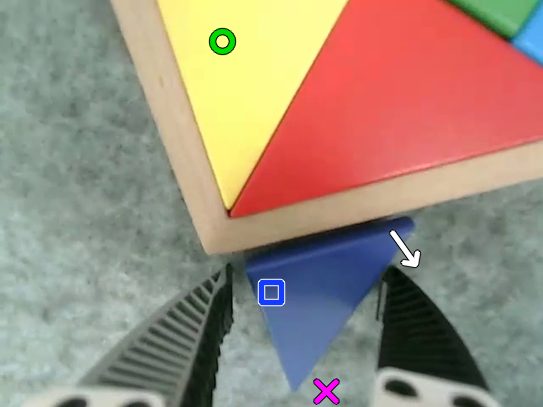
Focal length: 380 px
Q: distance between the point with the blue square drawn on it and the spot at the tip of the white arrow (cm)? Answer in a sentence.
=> Measured in 3D, the distance from the point with the blue square drawn on it to the spot at the tip of the white arrow is 4.5 cm.
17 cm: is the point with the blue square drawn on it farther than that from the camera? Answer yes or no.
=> no
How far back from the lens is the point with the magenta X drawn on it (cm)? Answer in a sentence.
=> The z-distance from the camera to the point with the magenta X drawn on it is 14.2 cm.
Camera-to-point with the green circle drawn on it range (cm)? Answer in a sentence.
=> The point with the green circle drawn on it sits 8.6 cm from the camera.
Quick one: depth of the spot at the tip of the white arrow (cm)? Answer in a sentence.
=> The spot at the tip of the white arrow sits 11.6 cm from the camera.
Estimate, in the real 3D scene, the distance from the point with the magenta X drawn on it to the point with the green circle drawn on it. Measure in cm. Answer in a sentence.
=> The vector from the point with the magenta X drawn on it to the point with the green circle drawn on it has a length of 12.3 cm.
